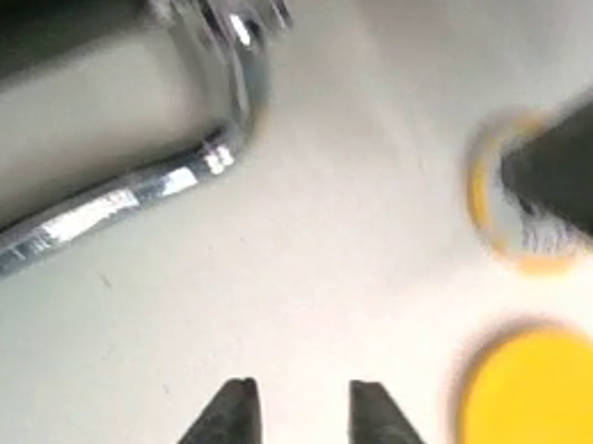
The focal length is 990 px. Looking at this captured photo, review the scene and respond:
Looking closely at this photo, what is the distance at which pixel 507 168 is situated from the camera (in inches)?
8.86

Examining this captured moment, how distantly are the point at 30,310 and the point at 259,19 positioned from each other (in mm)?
77

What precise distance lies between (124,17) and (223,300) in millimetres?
67

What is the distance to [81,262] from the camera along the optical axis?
214 mm

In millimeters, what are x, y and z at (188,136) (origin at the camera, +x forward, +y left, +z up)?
(226, 24, 19)

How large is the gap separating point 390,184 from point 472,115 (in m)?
0.031

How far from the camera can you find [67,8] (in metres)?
0.183

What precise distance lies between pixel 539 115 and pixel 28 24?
0.139 m

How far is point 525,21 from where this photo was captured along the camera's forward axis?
266mm

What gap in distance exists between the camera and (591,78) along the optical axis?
0.887 feet

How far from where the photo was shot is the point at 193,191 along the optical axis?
0.739 feet

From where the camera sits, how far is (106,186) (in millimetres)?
209

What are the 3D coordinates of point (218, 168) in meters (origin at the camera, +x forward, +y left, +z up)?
(0.218, 0.017, 0.012)

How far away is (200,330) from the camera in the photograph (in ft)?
0.720

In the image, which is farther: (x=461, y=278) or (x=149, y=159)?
(x=461, y=278)

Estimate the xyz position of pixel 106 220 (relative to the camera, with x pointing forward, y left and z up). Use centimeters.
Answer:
(20.8, 4.0, 0.0)

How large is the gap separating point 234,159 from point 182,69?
0.087ft

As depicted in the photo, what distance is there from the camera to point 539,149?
0.687 feet

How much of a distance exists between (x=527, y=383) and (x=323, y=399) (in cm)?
5.3
